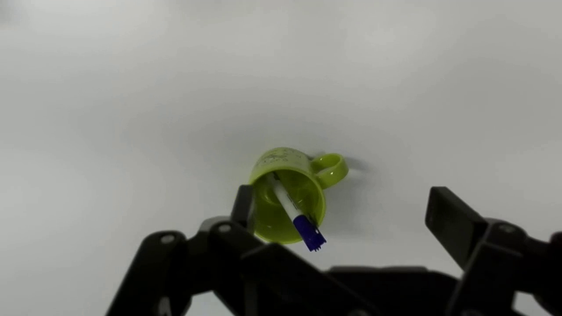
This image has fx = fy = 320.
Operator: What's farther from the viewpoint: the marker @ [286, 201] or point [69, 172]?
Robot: point [69, 172]
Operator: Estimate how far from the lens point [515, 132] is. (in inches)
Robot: ~15.8in
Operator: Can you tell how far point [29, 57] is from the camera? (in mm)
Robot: ~380mm
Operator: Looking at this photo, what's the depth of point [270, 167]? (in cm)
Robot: ~32.5cm
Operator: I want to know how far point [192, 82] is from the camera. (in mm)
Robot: ~387mm
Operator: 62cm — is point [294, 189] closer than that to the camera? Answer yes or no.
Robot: yes
